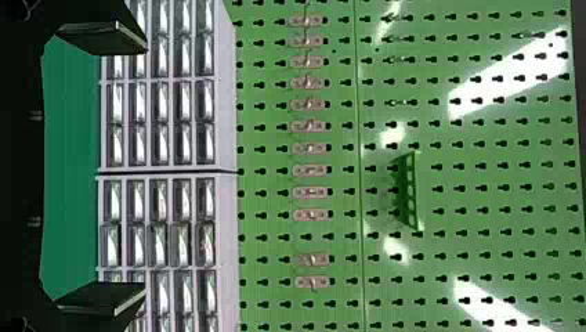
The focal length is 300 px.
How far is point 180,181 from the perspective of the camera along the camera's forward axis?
1.729 ft

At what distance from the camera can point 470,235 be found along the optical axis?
65.9cm

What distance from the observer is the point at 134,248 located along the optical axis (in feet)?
1.715

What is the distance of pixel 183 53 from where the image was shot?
1.761 ft

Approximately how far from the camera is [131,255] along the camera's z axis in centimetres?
52.4

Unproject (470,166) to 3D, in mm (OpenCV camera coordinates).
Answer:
(395, -5, 666)

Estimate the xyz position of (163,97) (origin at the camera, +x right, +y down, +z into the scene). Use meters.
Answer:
(-0.235, -0.129, 0.535)

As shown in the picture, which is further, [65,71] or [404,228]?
[404,228]

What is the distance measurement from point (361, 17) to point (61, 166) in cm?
66.5

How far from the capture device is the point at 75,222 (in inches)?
19.09

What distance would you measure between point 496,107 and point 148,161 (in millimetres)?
744

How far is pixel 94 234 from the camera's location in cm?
52.4

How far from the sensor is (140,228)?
1.701 feet

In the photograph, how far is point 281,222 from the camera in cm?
67.2

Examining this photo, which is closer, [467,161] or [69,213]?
[69,213]

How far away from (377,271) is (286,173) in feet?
0.978

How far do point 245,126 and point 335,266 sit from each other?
0.374 metres

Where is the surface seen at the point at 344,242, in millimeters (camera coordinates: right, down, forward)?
(112, 164, 666)

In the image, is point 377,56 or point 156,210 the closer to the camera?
point 156,210

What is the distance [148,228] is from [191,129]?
0.189m

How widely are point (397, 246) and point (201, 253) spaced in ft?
1.368
